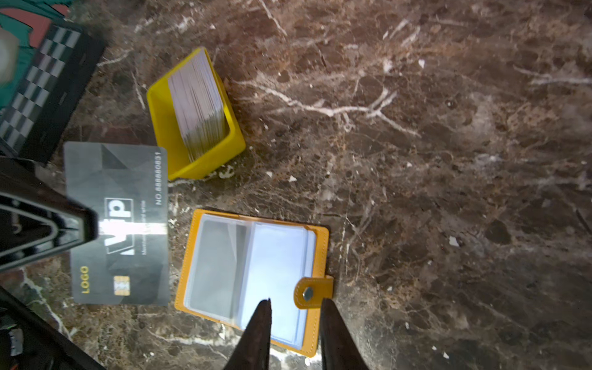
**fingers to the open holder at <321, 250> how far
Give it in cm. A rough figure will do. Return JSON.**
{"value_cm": 10}

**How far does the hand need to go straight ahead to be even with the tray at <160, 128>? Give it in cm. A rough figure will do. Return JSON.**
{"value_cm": 19}

